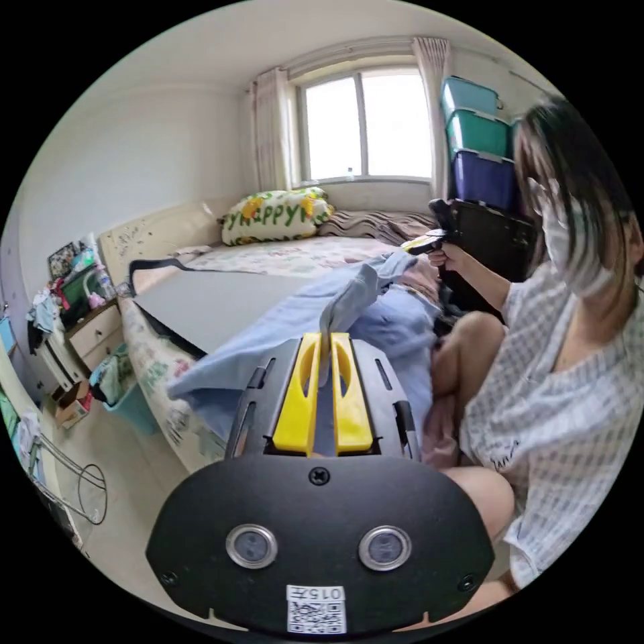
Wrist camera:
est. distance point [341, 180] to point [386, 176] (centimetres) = 48.5
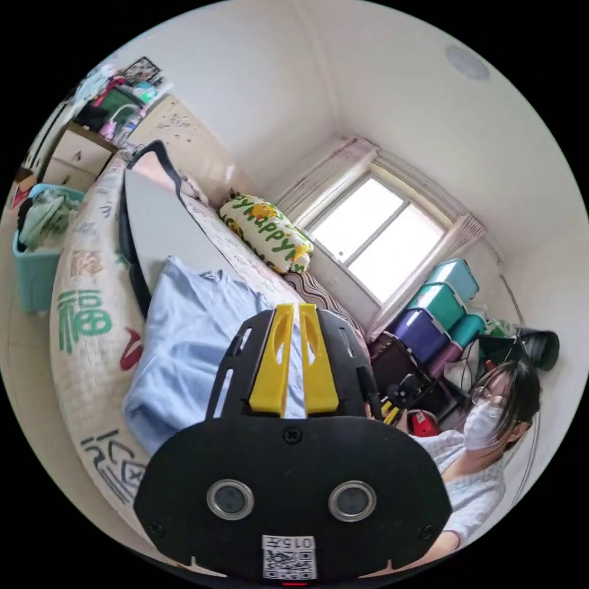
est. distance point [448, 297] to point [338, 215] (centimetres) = 185.8
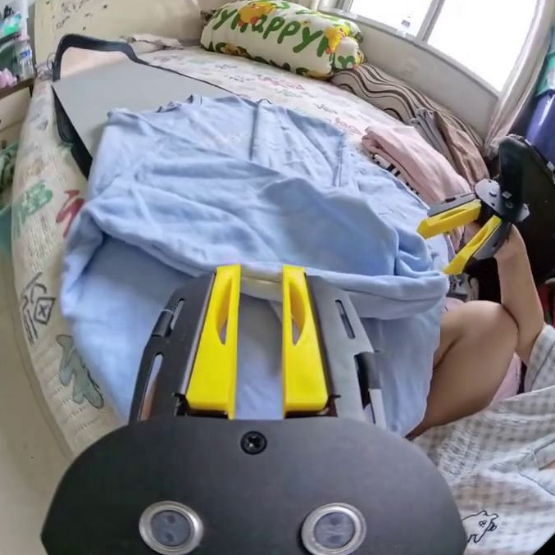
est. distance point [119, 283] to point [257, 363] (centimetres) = 15.5
